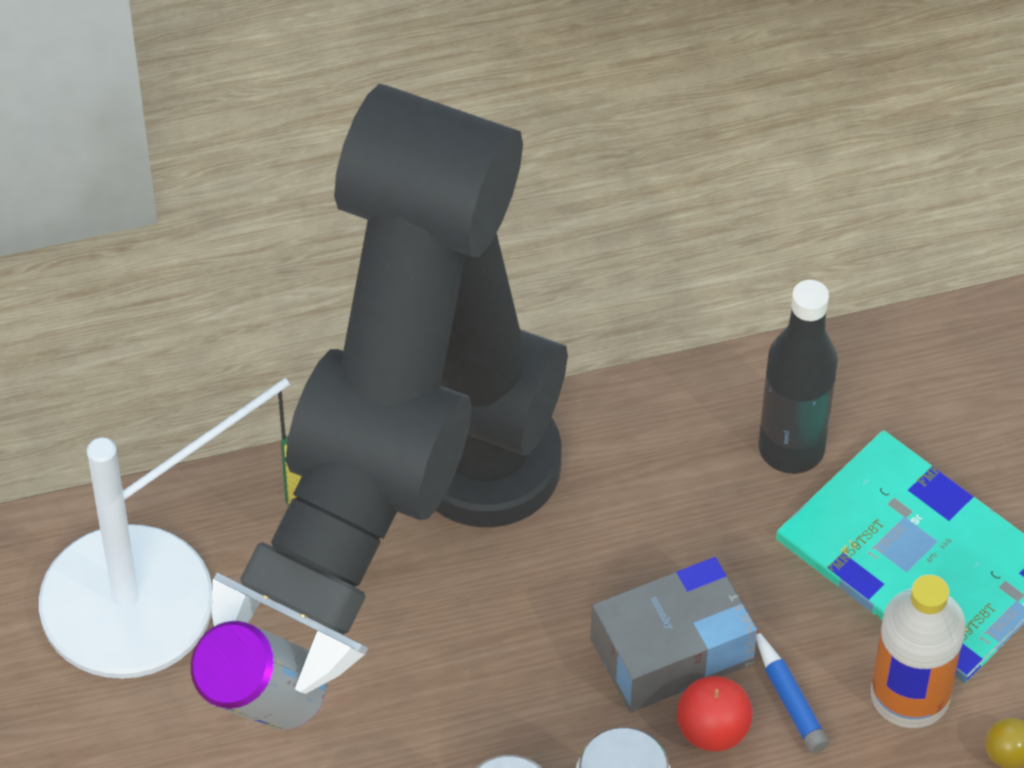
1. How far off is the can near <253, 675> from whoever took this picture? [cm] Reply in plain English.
That's 266 cm.
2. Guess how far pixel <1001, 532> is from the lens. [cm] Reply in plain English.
I'd say 315 cm.
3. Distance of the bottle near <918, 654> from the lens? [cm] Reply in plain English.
Depth: 295 cm.
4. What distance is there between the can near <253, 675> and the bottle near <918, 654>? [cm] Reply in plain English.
About 60 cm, straight-line.
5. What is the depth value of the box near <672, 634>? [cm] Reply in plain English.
304 cm, roughly.
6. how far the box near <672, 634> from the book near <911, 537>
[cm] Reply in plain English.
Approximately 25 cm.
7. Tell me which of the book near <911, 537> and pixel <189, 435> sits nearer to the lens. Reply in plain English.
That would be the book near <911, 537>.
